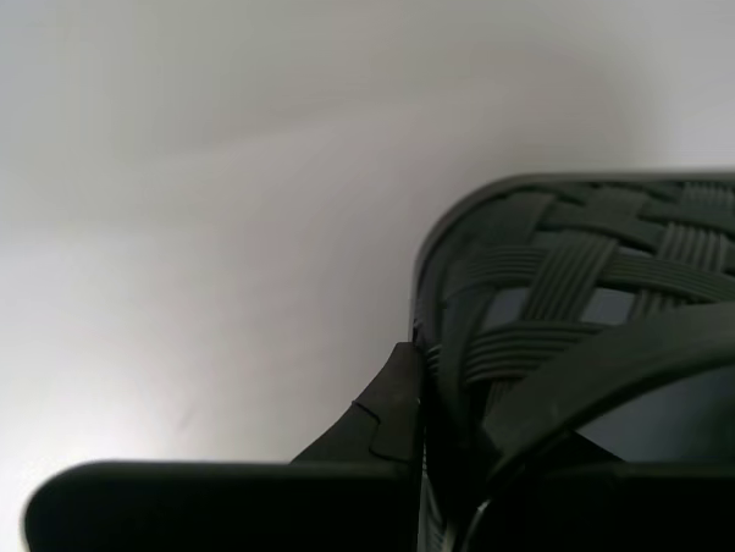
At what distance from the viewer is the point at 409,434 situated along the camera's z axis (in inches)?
2.45

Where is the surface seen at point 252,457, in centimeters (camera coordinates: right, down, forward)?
(-3.9, 6.2, 16.2)

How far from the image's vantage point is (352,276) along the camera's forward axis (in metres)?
0.16

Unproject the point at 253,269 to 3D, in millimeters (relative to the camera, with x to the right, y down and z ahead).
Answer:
(-36, -2, 151)

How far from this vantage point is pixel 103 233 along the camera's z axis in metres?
0.14

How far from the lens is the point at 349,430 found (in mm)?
63

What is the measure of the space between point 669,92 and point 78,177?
0.19 m

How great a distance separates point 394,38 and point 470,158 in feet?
0.14

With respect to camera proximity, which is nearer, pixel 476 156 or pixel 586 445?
pixel 586 445

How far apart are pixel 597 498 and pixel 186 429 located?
14.7cm

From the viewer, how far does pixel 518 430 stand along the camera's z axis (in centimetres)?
6.3

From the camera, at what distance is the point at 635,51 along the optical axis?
0.518 feet

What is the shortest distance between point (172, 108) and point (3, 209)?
0.187ft

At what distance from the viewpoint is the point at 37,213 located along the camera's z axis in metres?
0.14

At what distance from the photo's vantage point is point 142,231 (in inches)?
5.68

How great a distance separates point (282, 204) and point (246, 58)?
1.73 inches

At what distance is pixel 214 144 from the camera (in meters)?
0.14

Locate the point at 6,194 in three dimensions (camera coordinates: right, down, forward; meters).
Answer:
(-0.104, -0.023, 0.137)

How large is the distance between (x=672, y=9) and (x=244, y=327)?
0.18 meters

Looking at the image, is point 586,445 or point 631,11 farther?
point 631,11
